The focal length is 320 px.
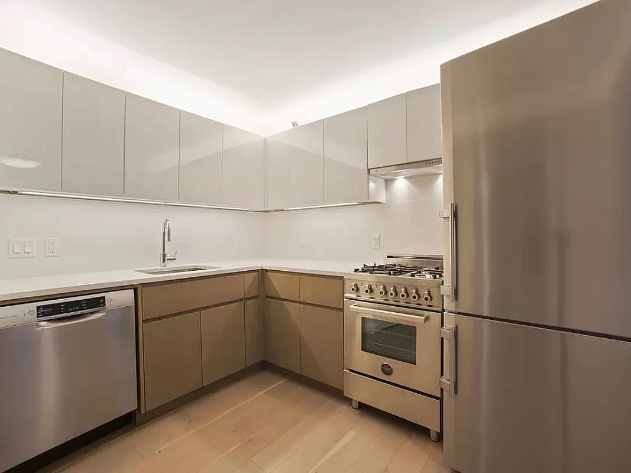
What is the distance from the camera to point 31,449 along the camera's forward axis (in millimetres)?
1546

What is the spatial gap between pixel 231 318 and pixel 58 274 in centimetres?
118

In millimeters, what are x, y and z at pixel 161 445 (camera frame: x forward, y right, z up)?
(1832, -873, -1187)

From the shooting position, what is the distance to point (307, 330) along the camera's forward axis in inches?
97.0

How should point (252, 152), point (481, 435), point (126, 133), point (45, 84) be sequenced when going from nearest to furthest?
point (481, 435)
point (45, 84)
point (126, 133)
point (252, 152)

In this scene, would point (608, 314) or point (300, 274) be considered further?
point (300, 274)

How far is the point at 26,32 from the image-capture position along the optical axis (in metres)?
2.04

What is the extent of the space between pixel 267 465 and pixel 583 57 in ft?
7.59

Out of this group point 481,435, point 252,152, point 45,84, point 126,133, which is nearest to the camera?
point 481,435

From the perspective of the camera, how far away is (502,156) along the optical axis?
1.43 meters

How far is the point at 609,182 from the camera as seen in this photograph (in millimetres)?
1200

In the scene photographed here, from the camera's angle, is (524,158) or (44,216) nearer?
(524,158)

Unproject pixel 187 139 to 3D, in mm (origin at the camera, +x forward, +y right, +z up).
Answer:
(2597, -1032, 782)

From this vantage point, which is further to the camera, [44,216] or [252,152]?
[252,152]

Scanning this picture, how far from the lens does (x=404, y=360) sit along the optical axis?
196cm

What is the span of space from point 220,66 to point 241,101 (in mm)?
665

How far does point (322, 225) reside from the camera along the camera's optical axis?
3.18 metres

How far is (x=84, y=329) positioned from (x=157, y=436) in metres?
0.77

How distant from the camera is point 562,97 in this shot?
4.22 feet

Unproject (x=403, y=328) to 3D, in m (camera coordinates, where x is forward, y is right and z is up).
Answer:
(1.96, 0.54, -0.56)

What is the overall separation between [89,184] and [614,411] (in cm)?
286

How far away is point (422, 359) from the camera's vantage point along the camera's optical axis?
1.87 meters

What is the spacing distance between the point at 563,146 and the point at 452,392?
1.21 m
